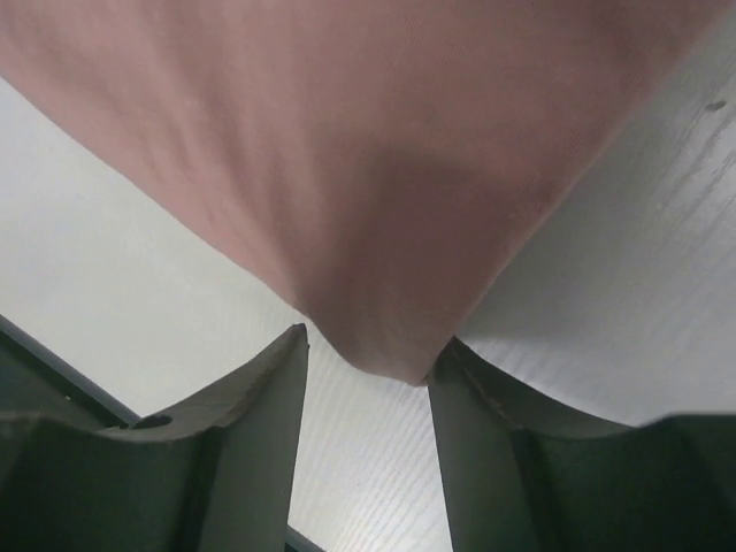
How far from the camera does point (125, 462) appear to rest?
0.152 feet

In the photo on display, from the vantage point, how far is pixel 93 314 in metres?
0.252

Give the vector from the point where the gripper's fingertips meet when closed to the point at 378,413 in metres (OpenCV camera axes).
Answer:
(0.005, 0.037, 0.036)

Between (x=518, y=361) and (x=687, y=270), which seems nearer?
(x=687, y=270)

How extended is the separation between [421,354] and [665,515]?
0.086m

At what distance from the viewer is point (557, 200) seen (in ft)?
0.326

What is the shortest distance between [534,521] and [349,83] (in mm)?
96

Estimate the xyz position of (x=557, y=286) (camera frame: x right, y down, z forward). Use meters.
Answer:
(0.053, 0.002, 0.128)

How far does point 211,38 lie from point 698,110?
0.118m

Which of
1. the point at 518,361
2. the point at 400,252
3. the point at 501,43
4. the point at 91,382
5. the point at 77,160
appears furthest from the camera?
the point at 91,382

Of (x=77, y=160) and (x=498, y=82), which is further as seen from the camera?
(x=77, y=160)

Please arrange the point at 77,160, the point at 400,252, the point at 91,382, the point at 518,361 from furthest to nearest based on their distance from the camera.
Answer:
the point at 91,382
the point at 77,160
the point at 518,361
the point at 400,252

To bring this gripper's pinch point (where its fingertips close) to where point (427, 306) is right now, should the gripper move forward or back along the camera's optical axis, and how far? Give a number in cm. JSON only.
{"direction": "back", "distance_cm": 3.4}

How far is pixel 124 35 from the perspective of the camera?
13.2cm

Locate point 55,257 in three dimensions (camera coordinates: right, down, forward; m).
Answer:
(-0.171, -0.012, 0.245)

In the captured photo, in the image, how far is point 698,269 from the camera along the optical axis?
11.0 cm

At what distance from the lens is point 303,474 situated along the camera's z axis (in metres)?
0.227

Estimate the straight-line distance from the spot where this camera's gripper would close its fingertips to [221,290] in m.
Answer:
0.080

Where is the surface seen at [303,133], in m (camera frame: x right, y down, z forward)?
(-0.017, -0.037, 0.116)

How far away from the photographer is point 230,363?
21.5cm

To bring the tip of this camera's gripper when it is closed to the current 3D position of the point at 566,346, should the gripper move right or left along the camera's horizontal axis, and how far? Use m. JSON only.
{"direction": "right", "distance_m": 0.061}

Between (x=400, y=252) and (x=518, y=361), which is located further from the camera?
(x=518, y=361)

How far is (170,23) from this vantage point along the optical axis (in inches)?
4.84

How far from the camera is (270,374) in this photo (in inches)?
3.98

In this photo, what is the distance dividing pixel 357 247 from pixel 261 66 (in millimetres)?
52

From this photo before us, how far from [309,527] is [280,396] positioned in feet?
0.580

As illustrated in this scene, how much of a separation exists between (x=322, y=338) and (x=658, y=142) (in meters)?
0.128
